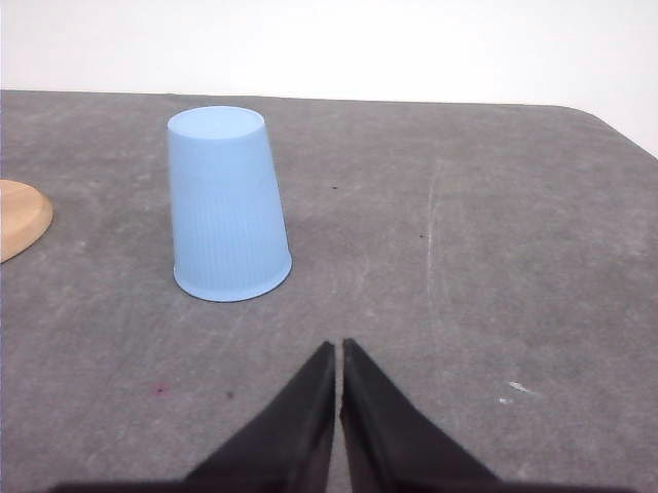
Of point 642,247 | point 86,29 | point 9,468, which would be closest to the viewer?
point 9,468

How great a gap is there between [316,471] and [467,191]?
0.41 m

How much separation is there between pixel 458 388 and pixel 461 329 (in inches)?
1.92

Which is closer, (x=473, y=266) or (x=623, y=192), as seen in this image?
(x=473, y=266)

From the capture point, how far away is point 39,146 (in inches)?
20.02

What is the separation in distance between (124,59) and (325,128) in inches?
12.33

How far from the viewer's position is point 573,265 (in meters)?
0.36

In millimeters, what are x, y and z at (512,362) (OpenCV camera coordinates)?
(102, 69, 274)

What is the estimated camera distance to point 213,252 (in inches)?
11.44

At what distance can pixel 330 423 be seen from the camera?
0.10 metres

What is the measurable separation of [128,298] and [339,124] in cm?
38.2

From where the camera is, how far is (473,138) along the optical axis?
58.3cm

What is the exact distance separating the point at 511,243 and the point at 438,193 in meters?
0.10

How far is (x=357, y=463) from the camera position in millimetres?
92

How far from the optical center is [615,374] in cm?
26.8

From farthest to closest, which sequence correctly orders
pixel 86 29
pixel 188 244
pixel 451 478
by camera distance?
1. pixel 86 29
2. pixel 188 244
3. pixel 451 478

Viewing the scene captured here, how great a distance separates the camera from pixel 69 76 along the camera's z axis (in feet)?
2.19

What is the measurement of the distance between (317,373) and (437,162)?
44.2 centimetres

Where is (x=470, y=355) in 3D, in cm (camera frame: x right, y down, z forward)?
(7.8, 6.6, 27.6)

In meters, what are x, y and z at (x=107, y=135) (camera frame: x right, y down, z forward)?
(-0.267, -0.128, 0.543)

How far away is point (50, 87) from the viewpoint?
676 mm

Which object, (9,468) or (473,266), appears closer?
(9,468)

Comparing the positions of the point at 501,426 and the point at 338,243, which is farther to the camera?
the point at 338,243
